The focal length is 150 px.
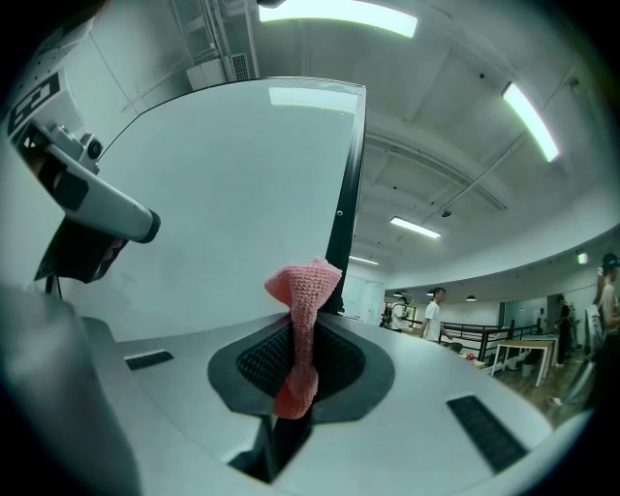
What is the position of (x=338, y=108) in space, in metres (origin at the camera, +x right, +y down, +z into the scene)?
(0.062, -0.264, 0.224)

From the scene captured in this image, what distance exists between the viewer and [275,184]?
0.504 ft

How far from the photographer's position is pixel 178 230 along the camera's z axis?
14.2cm

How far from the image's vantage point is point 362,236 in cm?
504.3

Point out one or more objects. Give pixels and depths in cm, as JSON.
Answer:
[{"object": "cloth", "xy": [302, 311], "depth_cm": 8.0}]

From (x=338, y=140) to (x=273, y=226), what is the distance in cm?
16.0

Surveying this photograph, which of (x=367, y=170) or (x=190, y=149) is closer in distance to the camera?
(x=190, y=149)

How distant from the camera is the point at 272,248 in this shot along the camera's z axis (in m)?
0.139

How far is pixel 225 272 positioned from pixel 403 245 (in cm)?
540.6

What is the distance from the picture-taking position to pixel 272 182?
15.4 cm

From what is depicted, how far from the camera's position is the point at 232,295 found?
0.420ft

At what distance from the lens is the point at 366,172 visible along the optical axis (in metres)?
2.672

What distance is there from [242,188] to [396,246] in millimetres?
5444

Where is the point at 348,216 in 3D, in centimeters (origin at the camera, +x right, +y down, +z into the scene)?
(4.3, -2.8, 14.8)

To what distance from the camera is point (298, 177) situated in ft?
0.512

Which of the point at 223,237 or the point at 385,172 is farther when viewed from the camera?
the point at 385,172

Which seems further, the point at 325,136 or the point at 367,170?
the point at 367,170

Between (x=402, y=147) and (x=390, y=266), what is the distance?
166.68 inches
